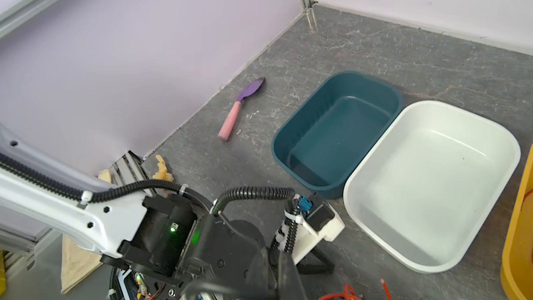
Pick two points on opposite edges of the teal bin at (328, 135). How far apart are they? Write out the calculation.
Actual size ≈ 24.5 cm
Edges: (297, 180), (370, 76)
Size in the image = √((370 - 297)² + (180 - 76)²) = 127 px
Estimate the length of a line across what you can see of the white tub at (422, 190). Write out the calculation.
Actual size ≈ 24.1 cm
Edges: (386, 249), (469, 112)
Size in the image = √((469 - 386)² + (249 - 112)²) = 160 px
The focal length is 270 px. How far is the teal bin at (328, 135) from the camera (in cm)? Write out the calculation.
Depth = focal length · actual size / size in the image = 270 · 24.5 / 127 = 52.1 cm
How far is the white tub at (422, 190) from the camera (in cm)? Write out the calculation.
Depth = focal length · actual size / size in the image = 270 · 24.1 / 160 = 40.7 cm
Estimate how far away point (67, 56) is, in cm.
57.7
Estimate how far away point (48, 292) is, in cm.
56.5
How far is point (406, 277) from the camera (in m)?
0.382
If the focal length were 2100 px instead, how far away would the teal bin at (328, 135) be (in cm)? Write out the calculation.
Depth = focal length · actual size / size in the image = 2100 · 24.5 / 127 = 405.1 cm
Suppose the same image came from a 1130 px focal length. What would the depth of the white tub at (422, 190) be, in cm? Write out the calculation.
Depth = focal length · actual size / size in the image = 1130 · 24.1 / 160 = 170.2 cm
